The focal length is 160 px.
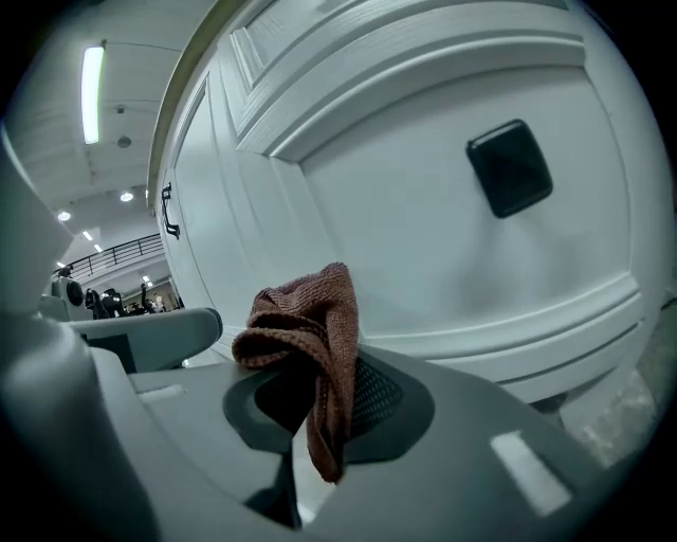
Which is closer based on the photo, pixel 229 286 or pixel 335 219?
pixel 335 219

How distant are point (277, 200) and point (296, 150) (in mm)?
33

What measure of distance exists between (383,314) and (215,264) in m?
0.22

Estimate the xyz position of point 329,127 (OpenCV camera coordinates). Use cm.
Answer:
(-0.4, -7.3, 6.8)

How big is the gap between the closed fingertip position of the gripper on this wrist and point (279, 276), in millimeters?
60

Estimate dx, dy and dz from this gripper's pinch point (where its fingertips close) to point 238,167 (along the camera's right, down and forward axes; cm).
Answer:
(-7.7, -13.6, 0.3)

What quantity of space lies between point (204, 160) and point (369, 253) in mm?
227

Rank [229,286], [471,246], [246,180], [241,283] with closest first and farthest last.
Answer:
1. [471,246]
2. [246,180]
3. [241,283]
4. [229,286]

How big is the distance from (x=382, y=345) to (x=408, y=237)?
0.07 metres

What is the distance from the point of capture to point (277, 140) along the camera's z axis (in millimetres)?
81

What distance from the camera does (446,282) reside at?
0.233 feet

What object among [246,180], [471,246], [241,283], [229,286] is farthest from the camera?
[229,286]

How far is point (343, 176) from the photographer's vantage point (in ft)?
0.26

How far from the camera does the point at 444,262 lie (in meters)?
0.07

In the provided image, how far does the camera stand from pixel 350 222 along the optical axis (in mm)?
84

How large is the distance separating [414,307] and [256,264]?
128mm

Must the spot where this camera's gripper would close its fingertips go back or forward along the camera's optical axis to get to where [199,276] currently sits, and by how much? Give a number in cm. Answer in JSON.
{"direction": "forward", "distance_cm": 14.1}

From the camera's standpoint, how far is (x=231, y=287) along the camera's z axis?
18.5 centimetres

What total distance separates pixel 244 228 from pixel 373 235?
0.364ft

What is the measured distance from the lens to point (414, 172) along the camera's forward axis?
0.205 feet

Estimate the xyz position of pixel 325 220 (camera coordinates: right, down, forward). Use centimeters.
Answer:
(-0.7, -2.6, 9.0)

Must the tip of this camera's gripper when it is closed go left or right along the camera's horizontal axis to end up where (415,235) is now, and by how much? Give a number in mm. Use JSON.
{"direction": "right", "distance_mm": 44}

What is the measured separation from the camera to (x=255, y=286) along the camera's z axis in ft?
0.49

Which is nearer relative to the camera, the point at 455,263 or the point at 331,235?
the point at 455,263

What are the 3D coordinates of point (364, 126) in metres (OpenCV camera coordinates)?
(0.013, -0.070, 0.064)

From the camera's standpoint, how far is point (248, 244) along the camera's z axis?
13.0cm

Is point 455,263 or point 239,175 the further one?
point 239,175
